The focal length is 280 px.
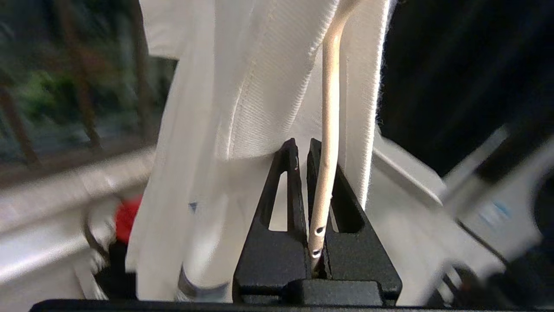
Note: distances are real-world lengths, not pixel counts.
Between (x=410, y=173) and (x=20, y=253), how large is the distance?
155.8 cm

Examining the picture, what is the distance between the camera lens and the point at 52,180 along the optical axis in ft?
2.38

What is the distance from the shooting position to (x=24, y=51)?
1.844ft

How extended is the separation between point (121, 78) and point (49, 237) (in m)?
0.44

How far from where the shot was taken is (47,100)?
63.5 cm

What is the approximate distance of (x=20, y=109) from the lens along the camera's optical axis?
0.61 m

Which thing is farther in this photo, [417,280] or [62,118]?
[417,280]

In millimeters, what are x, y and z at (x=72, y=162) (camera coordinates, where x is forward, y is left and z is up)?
(744, 545, -9)

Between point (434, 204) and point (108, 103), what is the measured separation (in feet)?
4.89

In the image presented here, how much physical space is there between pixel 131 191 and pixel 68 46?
374mm

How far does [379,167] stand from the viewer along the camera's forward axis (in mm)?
1561

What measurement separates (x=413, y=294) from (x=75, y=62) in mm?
1302

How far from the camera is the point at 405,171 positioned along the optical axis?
58.61 inches

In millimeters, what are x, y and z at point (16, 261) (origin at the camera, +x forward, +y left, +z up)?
(692, 647, -255)

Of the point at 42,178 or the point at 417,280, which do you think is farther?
the point at 417,280

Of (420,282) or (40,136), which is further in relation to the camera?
(420,282)

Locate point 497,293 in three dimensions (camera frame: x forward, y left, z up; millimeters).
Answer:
(470, -371, -227)

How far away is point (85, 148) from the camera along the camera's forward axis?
2.450 ft

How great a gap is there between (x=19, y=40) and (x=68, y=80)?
0.358 ft

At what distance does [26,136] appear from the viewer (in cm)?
64.4

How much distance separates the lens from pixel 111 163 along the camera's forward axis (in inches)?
31.29
